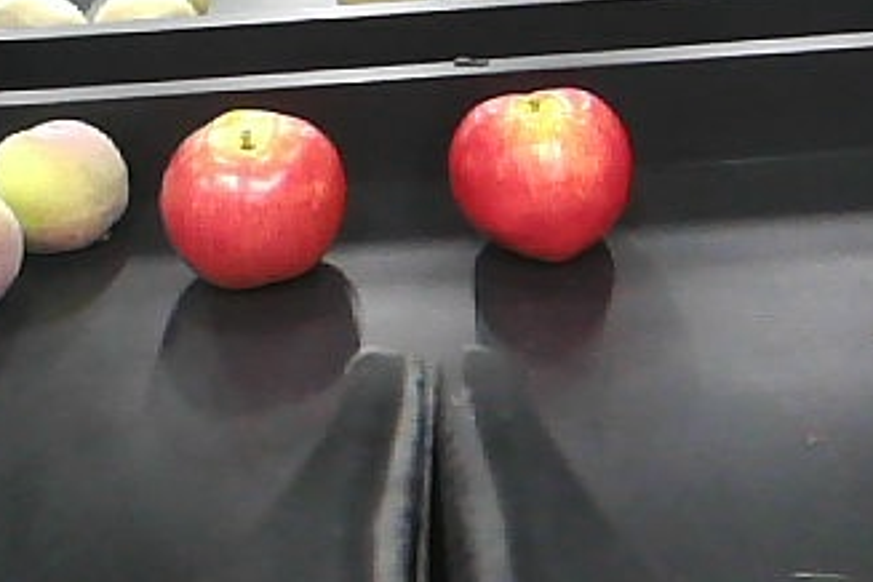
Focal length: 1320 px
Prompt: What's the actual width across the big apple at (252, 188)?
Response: Around 3.8 in, I'd say.

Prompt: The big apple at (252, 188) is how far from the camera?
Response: Roughly 26.4 in from the viewpoint.

